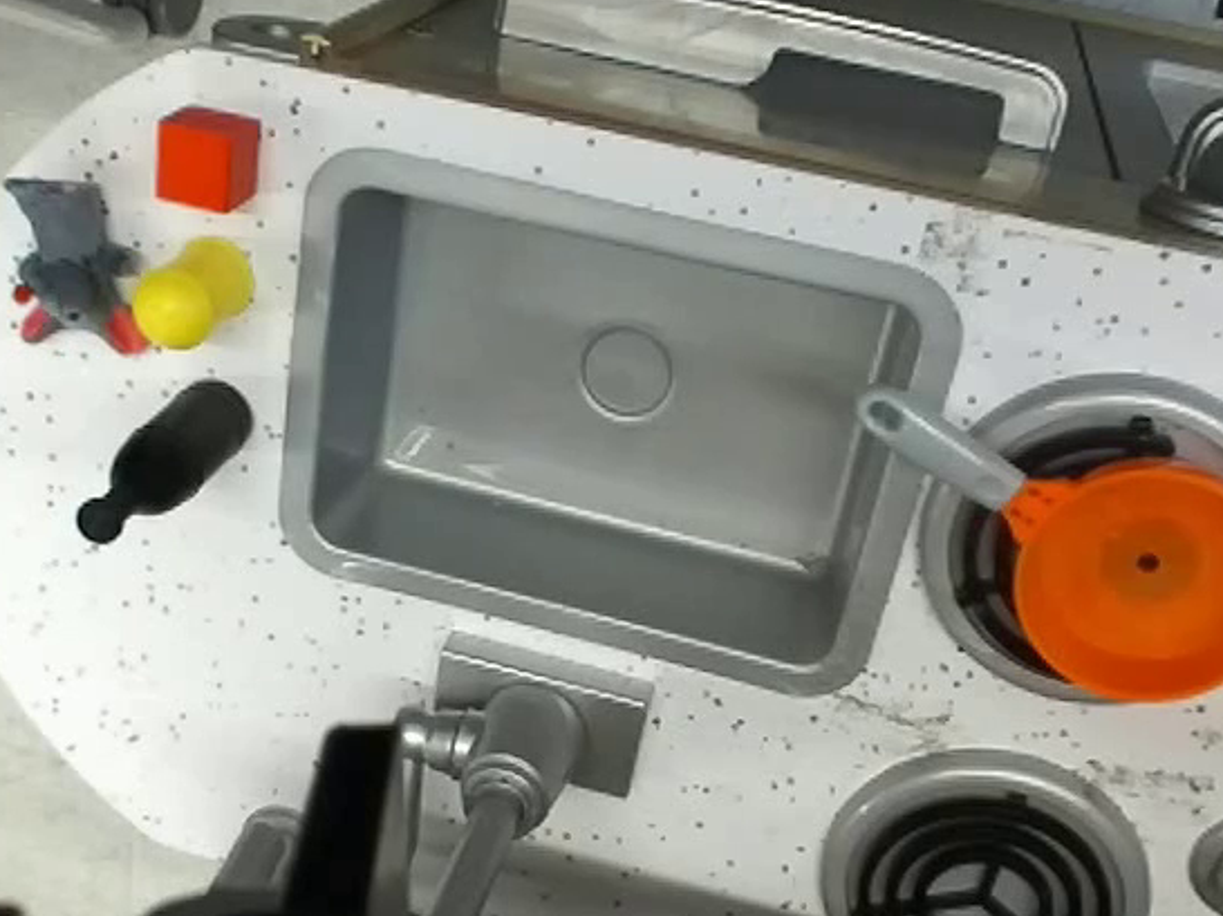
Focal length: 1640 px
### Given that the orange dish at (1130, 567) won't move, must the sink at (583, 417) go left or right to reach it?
Right

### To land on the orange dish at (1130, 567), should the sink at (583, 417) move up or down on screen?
Down

